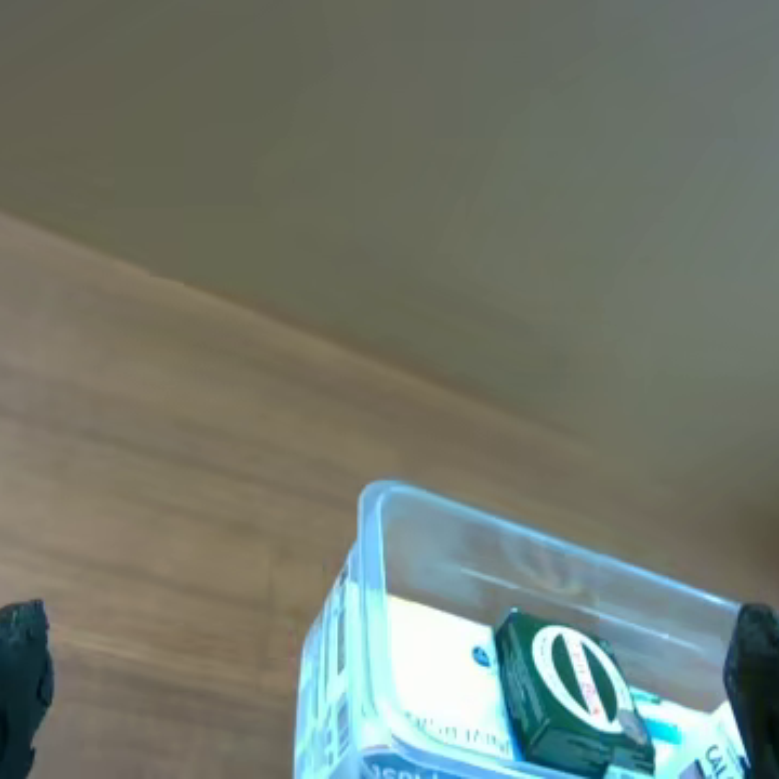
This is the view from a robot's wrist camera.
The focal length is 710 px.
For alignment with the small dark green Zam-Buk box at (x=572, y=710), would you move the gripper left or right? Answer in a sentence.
To grasp the small dark green Zam-Buk box, the jaws have to slide right.

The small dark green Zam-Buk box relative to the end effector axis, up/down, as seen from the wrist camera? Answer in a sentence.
To bring the jaws onto the small dark green Zam-Buk box vertically in the wrist view, the gripper should travel 192 mm down.

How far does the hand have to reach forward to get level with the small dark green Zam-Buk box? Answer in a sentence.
Measured along the approach axis, the fingertips are short of the small dark green Zam-Buk box by 146 mm.

